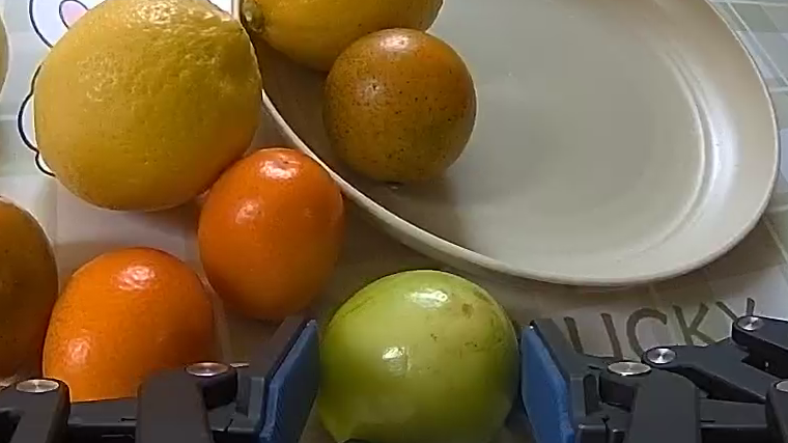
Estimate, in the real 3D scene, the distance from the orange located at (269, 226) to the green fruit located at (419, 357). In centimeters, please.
5.0 centimeters
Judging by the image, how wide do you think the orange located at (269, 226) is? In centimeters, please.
3.4 centimeters
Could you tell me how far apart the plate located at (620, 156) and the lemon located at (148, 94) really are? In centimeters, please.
16.4 centimeters
